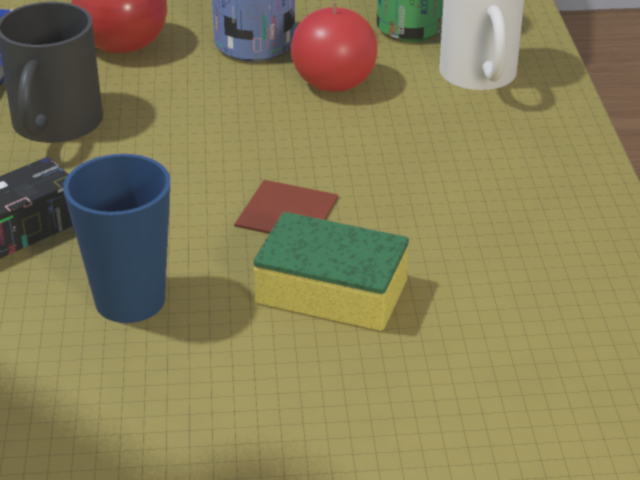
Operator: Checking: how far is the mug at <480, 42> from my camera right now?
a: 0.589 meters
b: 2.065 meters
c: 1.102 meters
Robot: c
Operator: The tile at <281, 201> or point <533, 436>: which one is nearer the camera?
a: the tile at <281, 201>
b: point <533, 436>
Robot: b
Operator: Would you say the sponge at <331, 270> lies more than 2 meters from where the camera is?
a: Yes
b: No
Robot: b
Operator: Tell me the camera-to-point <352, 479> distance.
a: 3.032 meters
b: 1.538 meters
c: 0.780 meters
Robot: c
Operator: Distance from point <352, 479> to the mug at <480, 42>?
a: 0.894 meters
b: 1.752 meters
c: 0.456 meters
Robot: c
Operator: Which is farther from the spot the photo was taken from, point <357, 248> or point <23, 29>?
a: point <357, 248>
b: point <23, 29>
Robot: b
